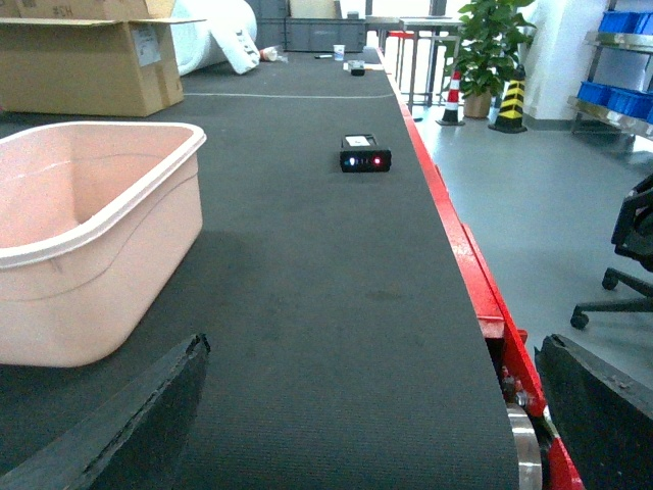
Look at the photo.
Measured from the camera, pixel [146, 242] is 40.2 cm away.
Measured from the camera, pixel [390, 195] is 72.1 cm away.
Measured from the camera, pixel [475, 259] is 54.1 cm away.
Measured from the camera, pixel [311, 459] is 31.3 cm away.
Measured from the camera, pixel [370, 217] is 64.2 cm away.
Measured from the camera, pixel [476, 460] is 30.9 cm away.
